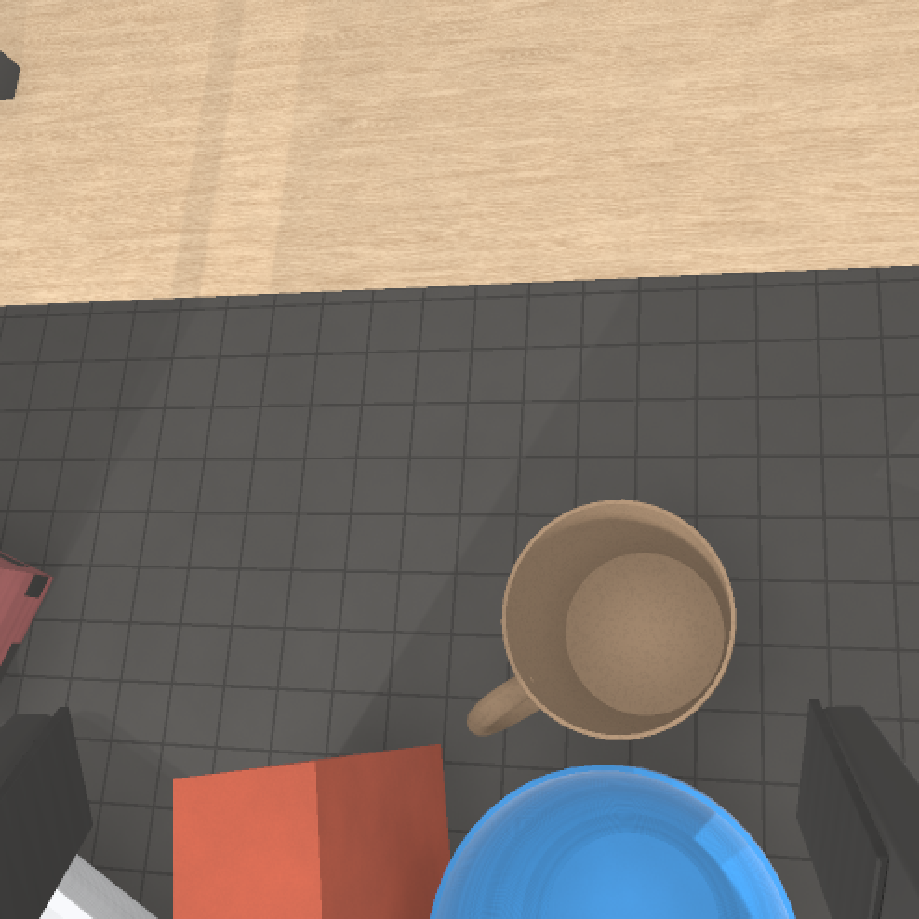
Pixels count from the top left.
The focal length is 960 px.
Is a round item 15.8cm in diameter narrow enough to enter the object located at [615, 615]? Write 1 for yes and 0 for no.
0

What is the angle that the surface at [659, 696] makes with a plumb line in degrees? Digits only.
90

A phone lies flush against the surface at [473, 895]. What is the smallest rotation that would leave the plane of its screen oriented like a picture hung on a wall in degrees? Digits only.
20

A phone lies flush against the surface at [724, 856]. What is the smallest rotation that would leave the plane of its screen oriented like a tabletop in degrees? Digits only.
56

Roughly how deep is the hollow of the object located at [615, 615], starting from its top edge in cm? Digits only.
9.1

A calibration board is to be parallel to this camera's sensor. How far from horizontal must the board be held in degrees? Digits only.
22

